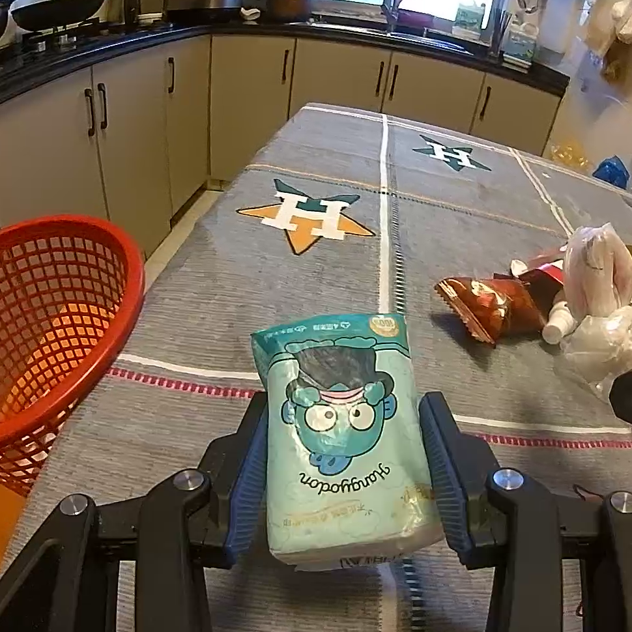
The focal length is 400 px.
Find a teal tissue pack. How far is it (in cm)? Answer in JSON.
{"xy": [346, 439], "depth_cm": 10.0}
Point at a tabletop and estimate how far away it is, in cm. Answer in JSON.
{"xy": [326, 159], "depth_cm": 39.6}
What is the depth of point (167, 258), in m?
1.35
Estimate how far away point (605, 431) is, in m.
0.19
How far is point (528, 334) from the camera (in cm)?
24.2
